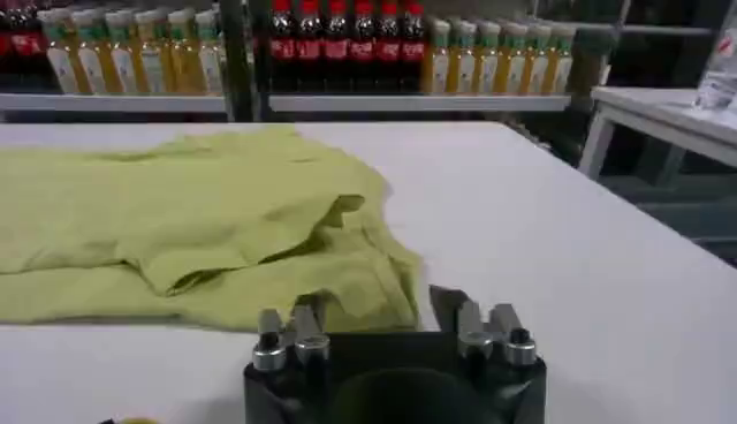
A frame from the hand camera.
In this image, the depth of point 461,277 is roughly eleven inches.
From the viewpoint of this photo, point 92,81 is thirty-nine inches away.
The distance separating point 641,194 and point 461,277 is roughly ninety-six inches.
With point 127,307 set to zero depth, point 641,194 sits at seventy-seven inches.
